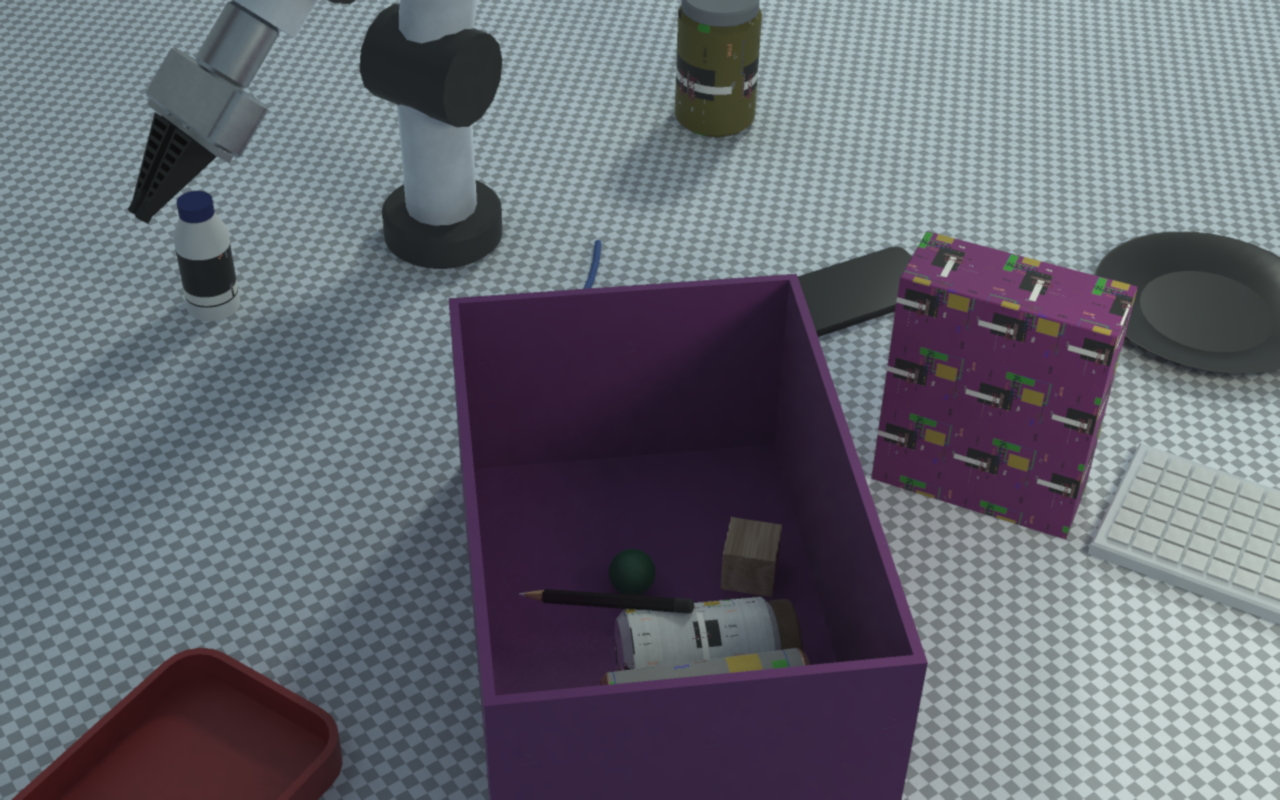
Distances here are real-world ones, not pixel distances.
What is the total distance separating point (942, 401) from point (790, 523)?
15.0 cm

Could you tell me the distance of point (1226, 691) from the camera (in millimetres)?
1223

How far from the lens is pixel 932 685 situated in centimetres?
122.3

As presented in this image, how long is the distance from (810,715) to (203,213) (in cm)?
71.7

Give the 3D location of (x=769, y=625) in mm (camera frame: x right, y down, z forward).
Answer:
(86, 151, 1158)

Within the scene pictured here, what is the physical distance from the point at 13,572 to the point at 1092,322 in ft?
2.645

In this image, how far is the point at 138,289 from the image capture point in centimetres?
154.9

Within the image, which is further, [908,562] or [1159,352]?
[1159,352]

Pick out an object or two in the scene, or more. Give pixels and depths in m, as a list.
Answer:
- ball [632, 572]: 1.255 m
- plate [1201, 299]: 1.556 m

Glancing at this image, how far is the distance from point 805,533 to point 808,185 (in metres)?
0.492

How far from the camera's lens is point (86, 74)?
1.823 meters

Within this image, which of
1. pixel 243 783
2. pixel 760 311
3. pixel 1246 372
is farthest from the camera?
pixel 1246 372

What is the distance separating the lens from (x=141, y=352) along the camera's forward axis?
148.3 cm

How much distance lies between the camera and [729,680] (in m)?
1.005

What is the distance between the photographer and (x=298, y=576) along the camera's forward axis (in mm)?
1291

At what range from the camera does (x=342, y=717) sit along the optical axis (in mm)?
1193

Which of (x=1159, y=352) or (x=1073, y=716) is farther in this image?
(x=1159, y=352)

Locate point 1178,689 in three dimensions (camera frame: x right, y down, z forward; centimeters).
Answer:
(38.0, 20.4, 122.3)
